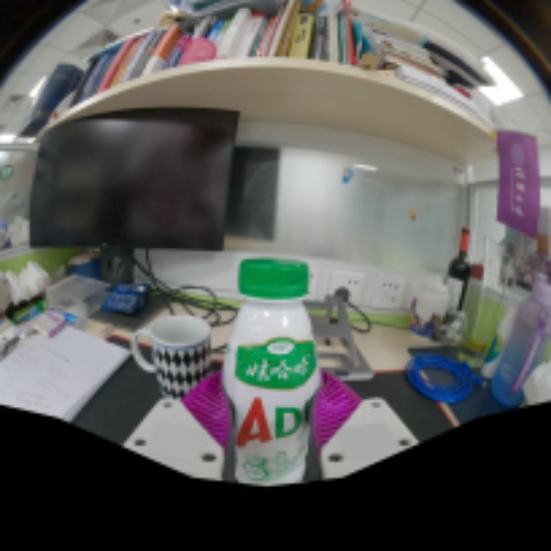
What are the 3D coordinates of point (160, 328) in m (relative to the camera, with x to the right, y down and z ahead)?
(-0.151, 0.070, 0.281)

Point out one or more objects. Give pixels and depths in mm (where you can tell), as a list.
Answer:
- white green-capped bottle (274,363): 98 mm
- cluttered desk (398,382): 333 mm
- checkered mug (176,357): 240 mm
- blue ring (447,379)
- shelf (263,93): 342 mm
- big dark monitor (136,176): 409 mm

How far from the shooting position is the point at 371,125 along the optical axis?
421mm

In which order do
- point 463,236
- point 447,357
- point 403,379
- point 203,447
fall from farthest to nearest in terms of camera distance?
point 463,236 > point 447,357 > point 403,379 > point 203,447

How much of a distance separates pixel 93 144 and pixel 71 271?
0.349 metres

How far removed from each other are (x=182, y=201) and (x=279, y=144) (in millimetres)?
270

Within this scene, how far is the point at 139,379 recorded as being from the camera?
0.280 metres

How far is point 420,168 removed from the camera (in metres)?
0.499

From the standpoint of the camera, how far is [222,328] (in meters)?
0.497

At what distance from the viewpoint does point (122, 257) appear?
0.515 meters

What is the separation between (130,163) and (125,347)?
1.239 ft

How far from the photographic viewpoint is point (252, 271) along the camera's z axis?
0.104 m

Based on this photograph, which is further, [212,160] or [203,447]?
[212,160]

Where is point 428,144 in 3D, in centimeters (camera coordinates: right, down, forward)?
(38.3, -32.2, 42.0)

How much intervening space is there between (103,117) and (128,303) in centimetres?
44.7

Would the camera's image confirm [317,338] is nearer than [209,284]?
Yes

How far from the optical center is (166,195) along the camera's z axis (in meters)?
0.442

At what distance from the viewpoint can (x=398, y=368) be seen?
1.232ft
